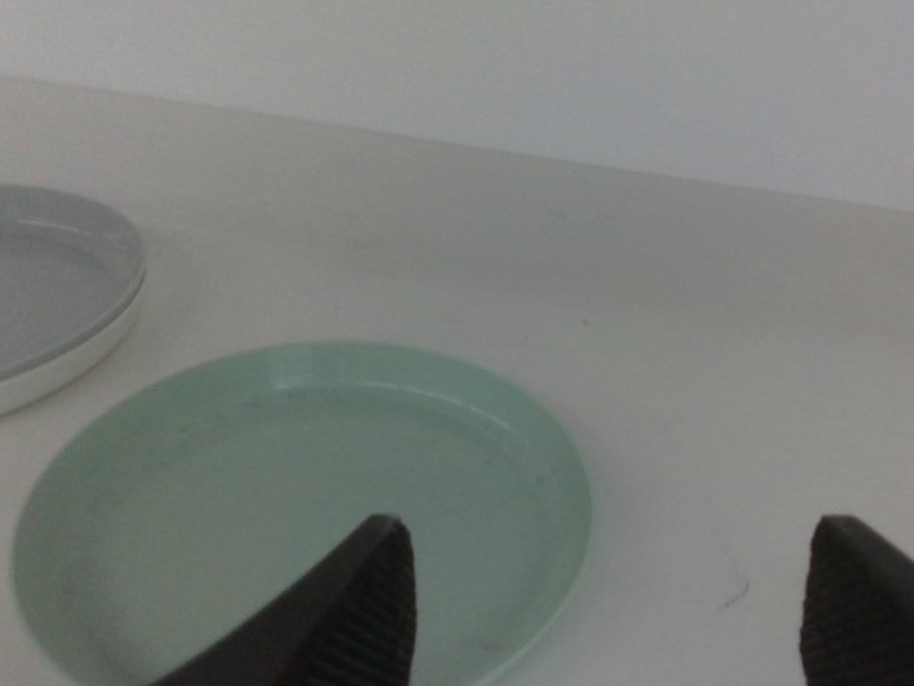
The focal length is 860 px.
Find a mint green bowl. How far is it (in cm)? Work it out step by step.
Location: (288, 505)
Opposite edges: (21, 514), (591, 514)
Span in the image = 591 - 21 = 570 px
True span ≈ 19.2 cm
Depth = focal length × true span / span in the image = 860 × 19.2 / 570 = 29.0 cm
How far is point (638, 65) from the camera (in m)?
0.59
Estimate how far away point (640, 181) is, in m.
0.61
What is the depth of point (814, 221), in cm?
58.9
